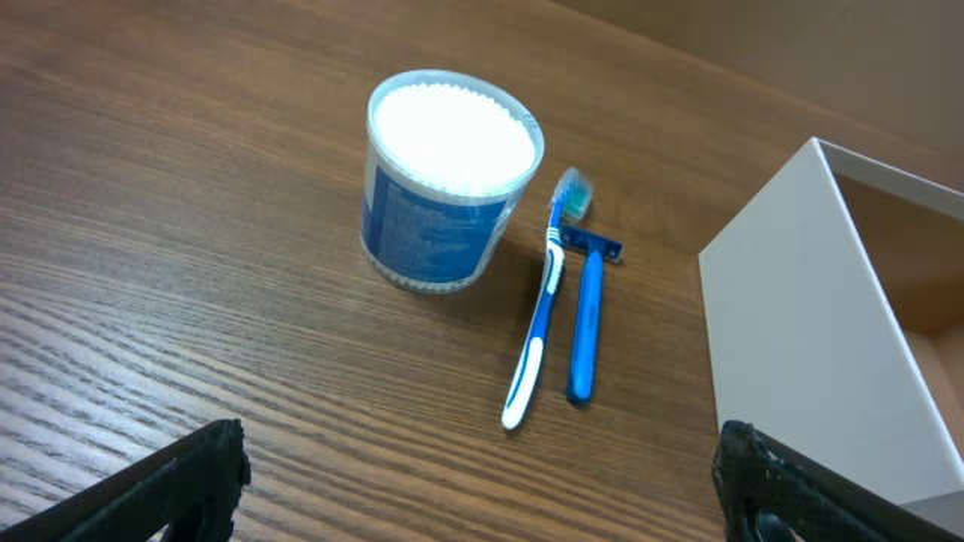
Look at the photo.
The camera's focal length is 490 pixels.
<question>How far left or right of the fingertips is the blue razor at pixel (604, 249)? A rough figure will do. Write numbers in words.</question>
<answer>seventy-six millimetres right</answer>
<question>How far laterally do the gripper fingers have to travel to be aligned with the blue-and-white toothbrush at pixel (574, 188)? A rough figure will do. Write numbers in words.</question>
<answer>sixty-two millimetres right</answer>
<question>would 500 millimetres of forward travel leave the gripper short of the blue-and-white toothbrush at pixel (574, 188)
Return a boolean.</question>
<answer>false</answer>
